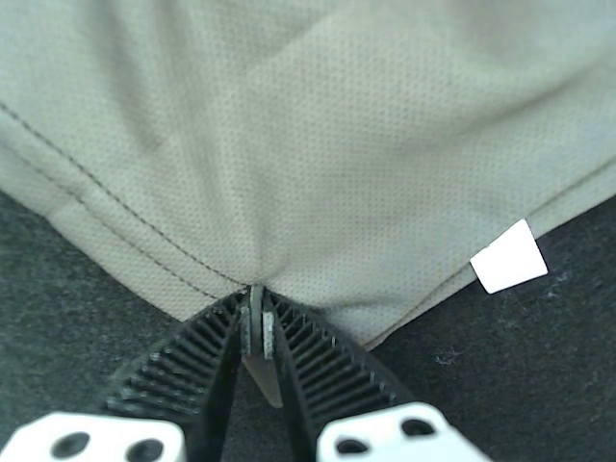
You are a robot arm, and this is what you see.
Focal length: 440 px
- the tag_width: 0.021 metres
- distance camera to the tag: 0.145 metres
- the tag seen at (508, 256)–the shirt seen at (337, 144) distance: 0.068 metres
- the shirt distance from lens: 0.134 metres
